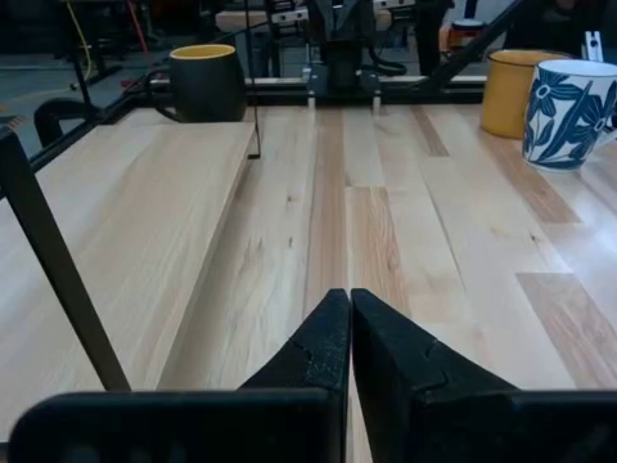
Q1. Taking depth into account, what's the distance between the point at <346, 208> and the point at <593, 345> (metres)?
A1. 0.238 metres

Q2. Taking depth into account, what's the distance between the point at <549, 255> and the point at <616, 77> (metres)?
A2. 0.212 metres

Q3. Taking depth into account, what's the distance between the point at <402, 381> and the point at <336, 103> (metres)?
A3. 0.703 metres

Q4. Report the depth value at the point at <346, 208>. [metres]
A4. 0.429 metres

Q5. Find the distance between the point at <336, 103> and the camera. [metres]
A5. 0.722 metres

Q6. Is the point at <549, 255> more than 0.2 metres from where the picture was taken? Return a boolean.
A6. true

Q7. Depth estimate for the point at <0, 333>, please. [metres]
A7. 0.234 metres

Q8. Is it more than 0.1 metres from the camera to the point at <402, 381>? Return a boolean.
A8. false

